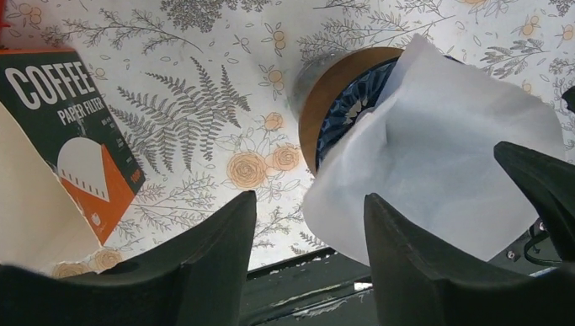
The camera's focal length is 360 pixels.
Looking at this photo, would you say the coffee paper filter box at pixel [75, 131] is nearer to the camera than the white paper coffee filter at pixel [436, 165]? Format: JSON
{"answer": false}
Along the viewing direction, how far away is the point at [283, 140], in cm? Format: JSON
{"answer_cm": 36.4}
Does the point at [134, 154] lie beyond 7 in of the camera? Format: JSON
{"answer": true}
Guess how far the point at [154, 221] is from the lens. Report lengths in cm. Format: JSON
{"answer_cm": 38.3}
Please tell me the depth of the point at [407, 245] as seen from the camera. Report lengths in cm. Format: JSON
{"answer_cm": 8.7}
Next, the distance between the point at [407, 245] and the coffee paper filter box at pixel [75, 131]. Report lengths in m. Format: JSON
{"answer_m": 0.263}
